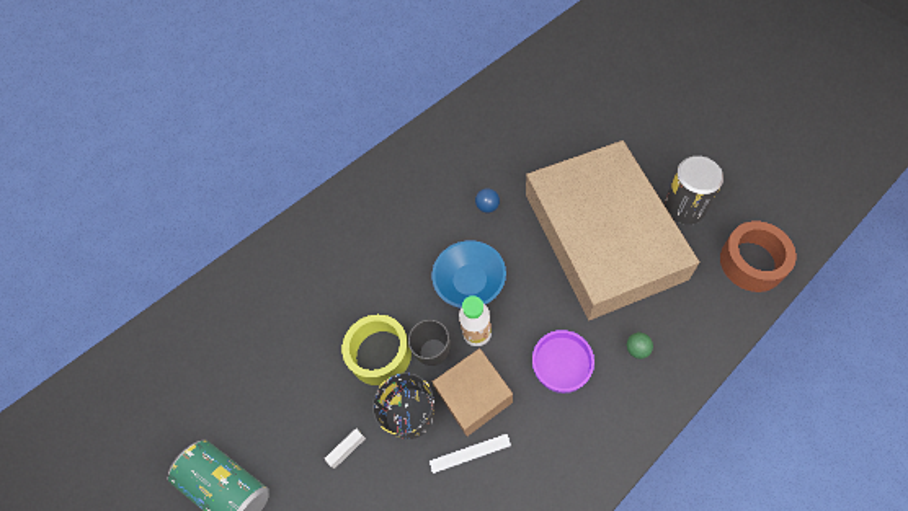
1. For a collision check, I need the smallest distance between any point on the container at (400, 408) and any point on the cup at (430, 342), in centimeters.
about 2.5 centimetres
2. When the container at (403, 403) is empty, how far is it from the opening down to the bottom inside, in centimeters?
about 6.7 centimetres
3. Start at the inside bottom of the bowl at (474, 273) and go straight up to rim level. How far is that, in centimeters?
about 2.4 centimetres
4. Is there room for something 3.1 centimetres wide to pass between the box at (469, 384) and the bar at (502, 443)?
no
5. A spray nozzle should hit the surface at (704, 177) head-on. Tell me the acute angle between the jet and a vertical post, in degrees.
about 0 degrees
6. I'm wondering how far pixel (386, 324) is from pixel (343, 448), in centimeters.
about 18.4 centimetres
